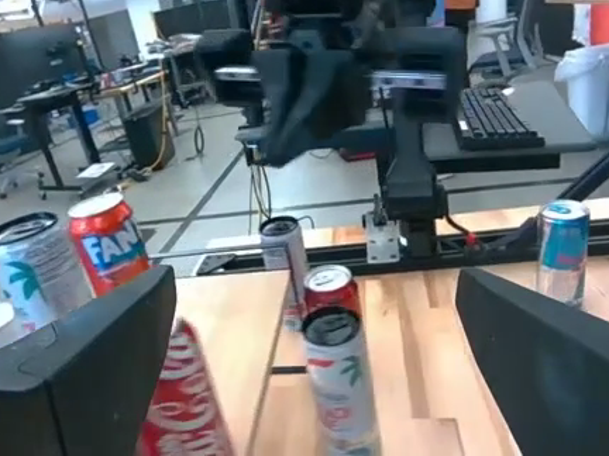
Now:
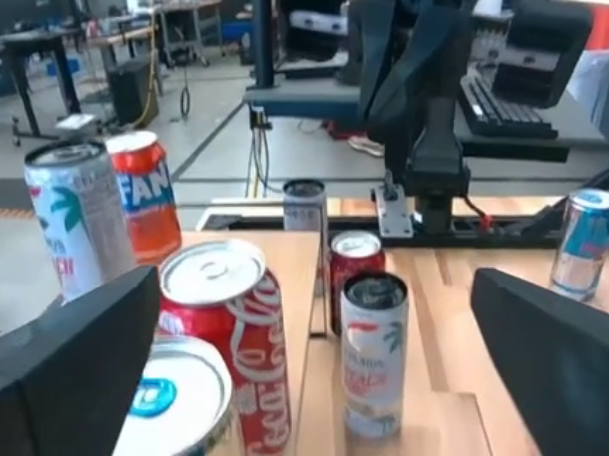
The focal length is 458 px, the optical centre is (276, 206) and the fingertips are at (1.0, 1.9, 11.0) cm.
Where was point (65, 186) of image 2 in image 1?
[18, 261]
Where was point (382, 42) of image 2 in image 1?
[280, 89]
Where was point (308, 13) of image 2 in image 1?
[229, 67]
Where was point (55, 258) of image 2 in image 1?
[23, 323]
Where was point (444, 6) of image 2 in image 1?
[332, 47]
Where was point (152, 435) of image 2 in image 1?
out of view
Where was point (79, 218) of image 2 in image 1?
[36, 287]
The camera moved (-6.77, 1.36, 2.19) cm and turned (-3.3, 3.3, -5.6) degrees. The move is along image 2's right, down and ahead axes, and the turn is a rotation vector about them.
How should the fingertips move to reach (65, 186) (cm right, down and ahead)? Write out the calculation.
Same point in image 1: (18, 261)
Lens distortion: small
Corrected for the turn = (18, 261) rotated by (3.3, -3.3, 5.6) degrees = (-20, 208)
Parallax in x = -20 - 65 = -85 px
Pixels from centre = -20 - 276 = -296 px
Depth = (focal length × move right - pixels from centre × move ahead) / parallax = (458 × (-6.77) - (-296) × 2.19) / (-85) = (-3100.66 - (-648.24)) / (-85) = -2452.42 / (-85) = 28.9 cm
Right of the camera = (x - centre x) × depth / focal length = (65 - 276) × 28.9 / 458 = -13.3 cm
Down from the camera = (y - centre y) × depth / focal length = (186 - 206) × 28.9 / 458 = -1.3 cm
Offset = (right, down, depth) - fingertips = (-13.3, -1.3, 28.9) - (1.0, 1.9, 11.0) = (-14.3, -3.2, 17.9) cm
Between the fingers? no
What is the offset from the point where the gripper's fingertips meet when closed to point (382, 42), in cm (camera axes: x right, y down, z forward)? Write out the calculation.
Same point in image 1: (280, 89)
Lens distortion: small
Corrected for the turn = (280, 89) rotated by (3.3, -3.3, 5.6) degrees = (266, 60)
Parallax in x = 266 - 382 = -116 px
Pixels from centre = 266 - 276 = -10 px
Depth = (focal length × move right - pixels from centre × move ahead) / parallax = (458 × (-6.77) - (-10) × 2.19) / (-116) = (-3100.66 - (-21.9)) / (-116) = -3078.76 / (-116) = 26.5 cm
Right of the camera = (x - centre x) × depth / focal length = (382 - 276) × 26.5 / 458 = 6.1 cm
Down from the camera = (y - centre y) × depth / focal length = (42 - 206) × 26.5 / 458 = -9.5 cm
Offset = (right, down, depth) - fingertips = (6.1, -9.5, 26.5) - (1.0, 1.9, 11.0) = (5.1, -11.4, 15.5) cm
Between the fingers? no
